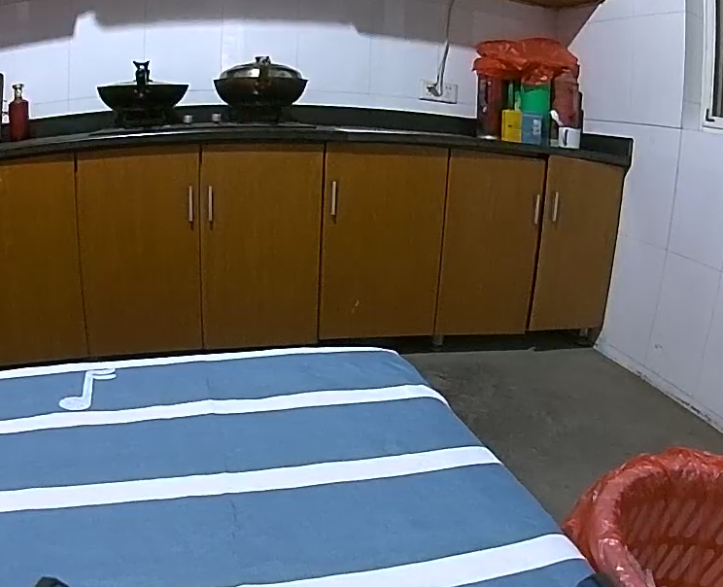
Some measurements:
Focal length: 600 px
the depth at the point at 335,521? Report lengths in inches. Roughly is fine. 15 in.
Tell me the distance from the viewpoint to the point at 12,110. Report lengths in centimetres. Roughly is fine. 188 cm or so.
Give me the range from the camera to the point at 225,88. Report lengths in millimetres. It's 1894 mm away.
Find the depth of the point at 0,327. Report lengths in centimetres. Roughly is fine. That's 162 cm.
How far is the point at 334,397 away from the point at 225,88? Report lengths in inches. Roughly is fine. 63 in
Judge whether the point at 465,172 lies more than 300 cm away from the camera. no
